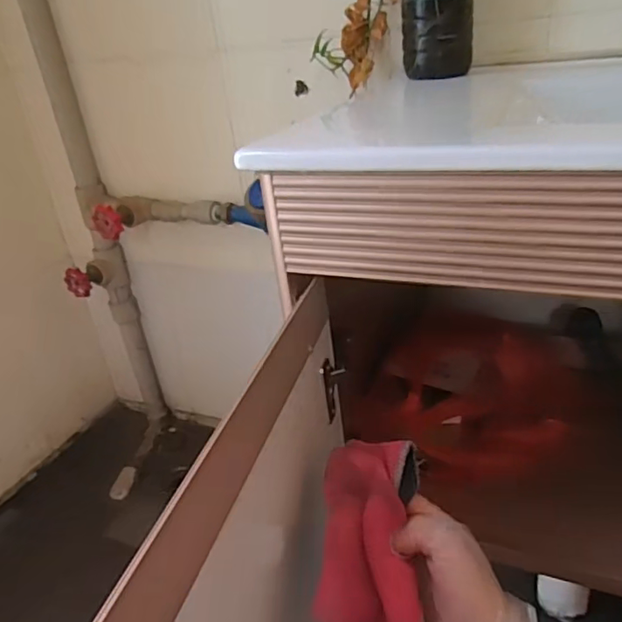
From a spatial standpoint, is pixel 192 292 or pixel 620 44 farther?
pixel 192 292

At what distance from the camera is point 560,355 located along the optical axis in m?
0.741

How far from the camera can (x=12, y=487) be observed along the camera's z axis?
120.4cm

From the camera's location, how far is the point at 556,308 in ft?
2.790

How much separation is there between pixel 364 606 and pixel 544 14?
690 millimetres

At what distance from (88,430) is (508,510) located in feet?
3.526

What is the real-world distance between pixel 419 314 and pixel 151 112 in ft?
2.241

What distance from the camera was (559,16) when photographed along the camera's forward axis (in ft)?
2.162

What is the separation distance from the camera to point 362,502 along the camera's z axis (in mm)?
376

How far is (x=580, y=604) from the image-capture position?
2.765ft

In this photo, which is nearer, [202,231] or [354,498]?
[354,498]

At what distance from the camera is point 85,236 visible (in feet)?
4.102

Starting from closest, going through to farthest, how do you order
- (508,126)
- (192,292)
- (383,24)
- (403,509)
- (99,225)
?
(403,509)
(508,126)
(383,24)
(99,225)
(192,292)

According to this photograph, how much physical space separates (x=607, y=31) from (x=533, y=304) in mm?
388

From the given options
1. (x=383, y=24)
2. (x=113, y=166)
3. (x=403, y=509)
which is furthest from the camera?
(x=113, y=166)

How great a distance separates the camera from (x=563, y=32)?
0.666 metres

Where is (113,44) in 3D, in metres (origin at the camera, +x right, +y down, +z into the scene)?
(-0.368, -0.498, 1.019)

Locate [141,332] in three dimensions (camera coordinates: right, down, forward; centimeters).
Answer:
(-38.4, 4.8, 126.0)

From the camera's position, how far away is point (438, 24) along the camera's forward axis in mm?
636

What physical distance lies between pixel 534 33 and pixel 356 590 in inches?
26.49

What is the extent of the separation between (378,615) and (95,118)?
1.013m

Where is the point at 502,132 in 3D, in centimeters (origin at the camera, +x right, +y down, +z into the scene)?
(22.7, -21.1, 63.4)
